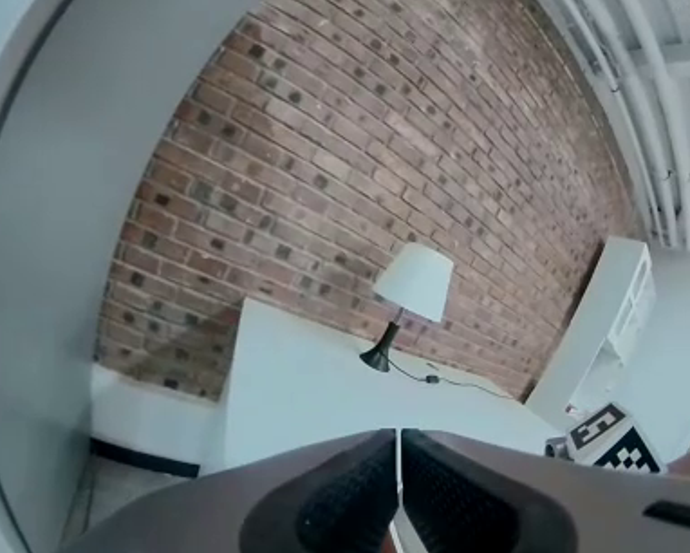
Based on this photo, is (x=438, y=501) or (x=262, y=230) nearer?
(x=438, y=501)

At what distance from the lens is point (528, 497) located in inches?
1.71

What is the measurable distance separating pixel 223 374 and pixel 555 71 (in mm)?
1987

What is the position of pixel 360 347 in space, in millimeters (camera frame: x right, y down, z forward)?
(47, 235, 876)

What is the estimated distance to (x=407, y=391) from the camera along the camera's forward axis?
2.258ft

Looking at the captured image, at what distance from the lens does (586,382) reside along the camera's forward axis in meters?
1.529

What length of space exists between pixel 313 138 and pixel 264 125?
0.142 meters

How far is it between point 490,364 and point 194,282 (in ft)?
4.562

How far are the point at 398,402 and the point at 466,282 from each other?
674 millimetres

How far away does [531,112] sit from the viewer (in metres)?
0.966

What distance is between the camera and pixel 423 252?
696 mm

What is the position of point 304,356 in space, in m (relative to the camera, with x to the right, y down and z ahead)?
(-0.099, 0.189, 0.633)

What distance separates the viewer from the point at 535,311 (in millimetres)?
1296

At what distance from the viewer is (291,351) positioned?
63.1 centimetres

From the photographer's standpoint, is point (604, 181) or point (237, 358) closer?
point (237, 358)

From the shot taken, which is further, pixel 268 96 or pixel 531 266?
pixel 531 266

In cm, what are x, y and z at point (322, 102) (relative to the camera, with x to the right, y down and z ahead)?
(-8.0, -51.5, 74.9)

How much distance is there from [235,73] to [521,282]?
1.437 meters

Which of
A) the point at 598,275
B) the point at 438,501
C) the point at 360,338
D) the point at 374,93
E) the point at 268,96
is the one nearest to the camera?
the point at 438,501

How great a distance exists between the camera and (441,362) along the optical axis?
1150 mm

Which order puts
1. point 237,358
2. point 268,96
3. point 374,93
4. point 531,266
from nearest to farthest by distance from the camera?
1. point 237,358
2. point 268,96
3. point 374,93
4. point 531,266

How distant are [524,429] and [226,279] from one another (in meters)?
1.104

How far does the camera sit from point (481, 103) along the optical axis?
89.0 cm
